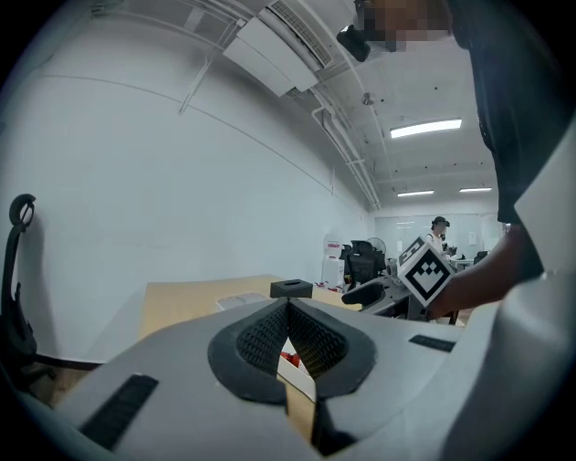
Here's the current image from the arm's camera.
Please report the distance between the lens and the spot at [310, 243]. A rough figure will do. Tell me briefly. Answer: Estimated at 199 cm.
Can you tell how far the spot at [340, 165] is from the camera? A rough figure will do. Answer in a sentence. Answer: It's 300 cm away.
How far off is the spot at [188, 169] from whoever took this picture? A rough figure will do. Answer in a sentence. Answer: The depth is 84 cm.
Looking at this photo, what's the depth of the spot at [362, 231]? A rough figure will do. Tell me briefly. Answer: Close to 424 cm.
